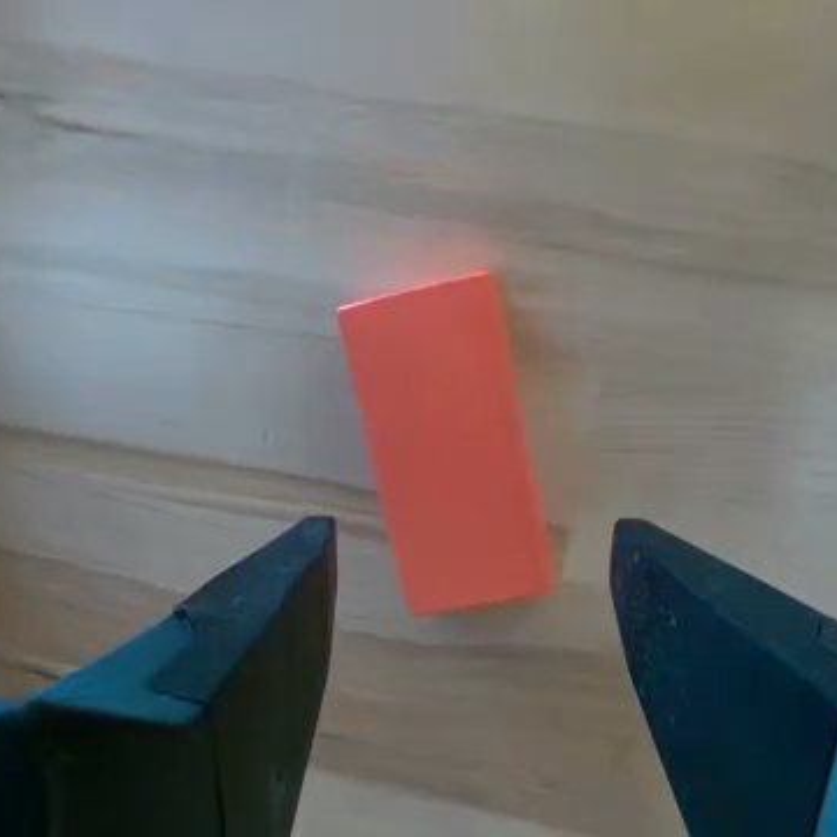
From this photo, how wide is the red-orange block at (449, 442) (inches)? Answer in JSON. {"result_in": 1.1}
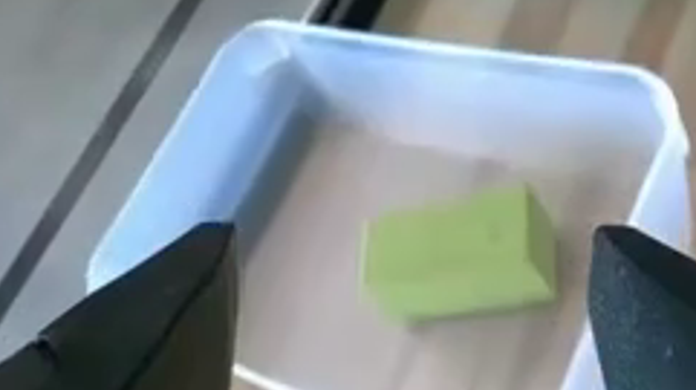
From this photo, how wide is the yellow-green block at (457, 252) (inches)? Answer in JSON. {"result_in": 1.6}
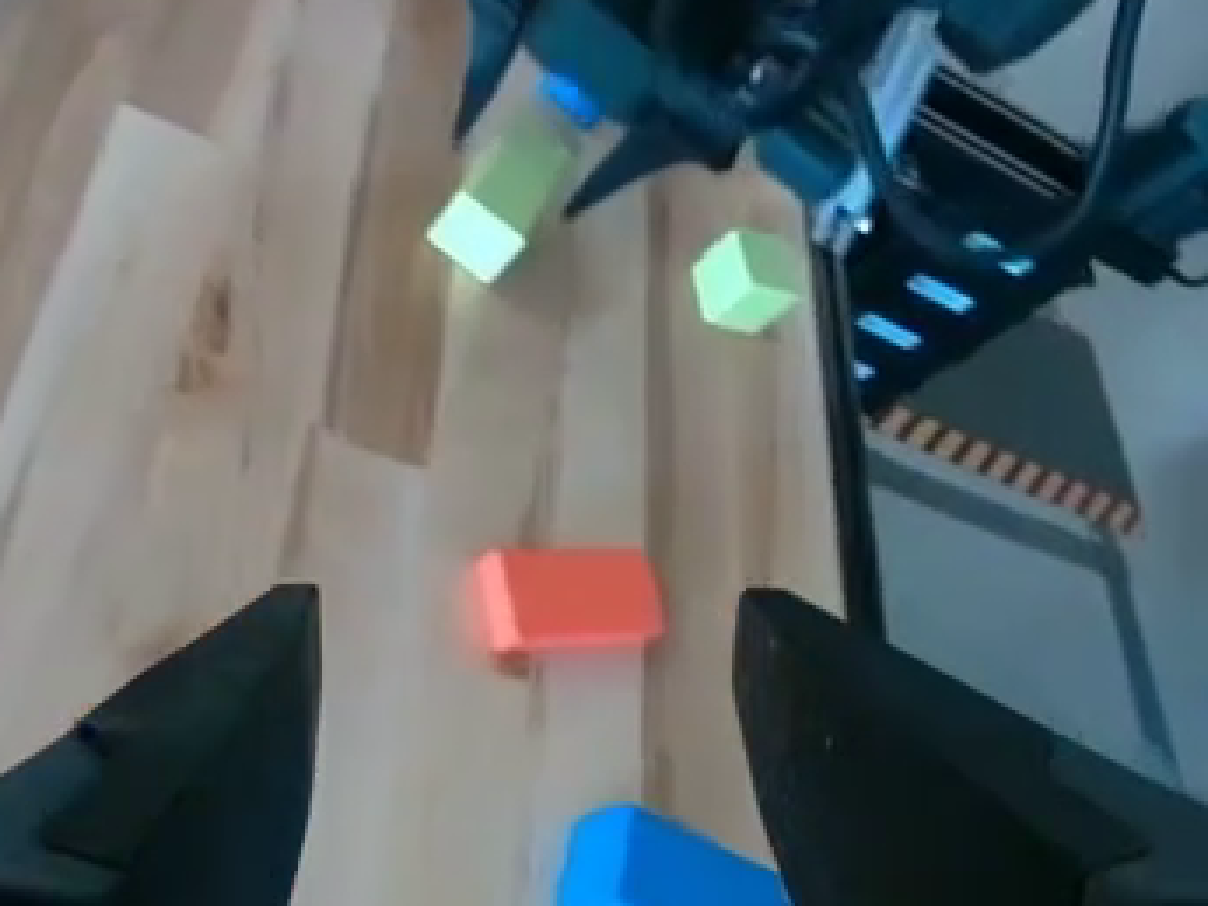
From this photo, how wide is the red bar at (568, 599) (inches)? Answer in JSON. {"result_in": 1.3}
